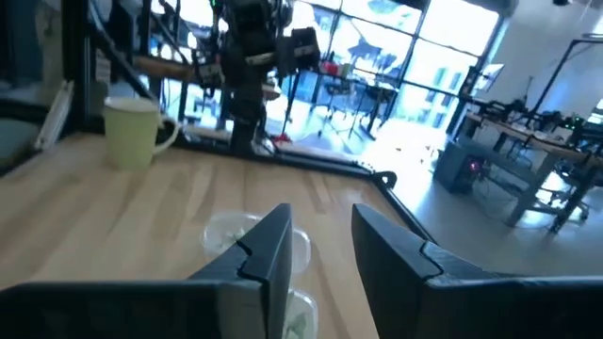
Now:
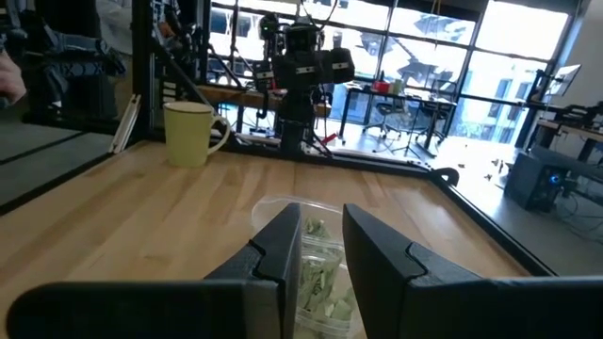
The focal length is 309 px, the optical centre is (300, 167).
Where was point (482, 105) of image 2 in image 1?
[421, 91]
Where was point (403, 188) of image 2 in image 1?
[347, 191]
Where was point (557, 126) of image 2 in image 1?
[480, 119]
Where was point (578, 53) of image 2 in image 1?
[503, 52]
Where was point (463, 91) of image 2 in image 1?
[405, 78]
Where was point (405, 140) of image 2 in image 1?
[350, 122]
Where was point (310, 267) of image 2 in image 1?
hidden
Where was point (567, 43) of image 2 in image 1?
[495, 42]
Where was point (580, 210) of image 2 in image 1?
[490, 193]
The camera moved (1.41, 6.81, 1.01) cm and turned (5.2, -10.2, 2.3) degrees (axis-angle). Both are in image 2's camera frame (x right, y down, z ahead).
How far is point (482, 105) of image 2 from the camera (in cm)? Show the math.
In image 1: (421, 91)
Lens distortion: small
Corrected for the turn = (421, 91) rotated by (-5.2, 10.2, -2.3) degrees = (484, 109)
Disparity in y = 109 - 105 = 4 px, too small to triangulate
Depth by eye: about 438.6 cm
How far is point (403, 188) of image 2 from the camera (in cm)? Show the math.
In image 1: (347, 191)
Lens distortion: small
Corrected for the turn = (347, 191) rotated by (-5.2, 10.2, -2.3) degrees = (408, 218)
Disparity in y = 218 - 188 = 30 px
Pixels from centre = 218 - 167 = 51 px
Depth = (focal length * move down - pixels from centre * move ahead) / disparity = (309 * 6.81 - 51 * 1.01) / 30 = (2104.29 - 51.51) / 30 = 2052.78 / 30 = 68.4 cm
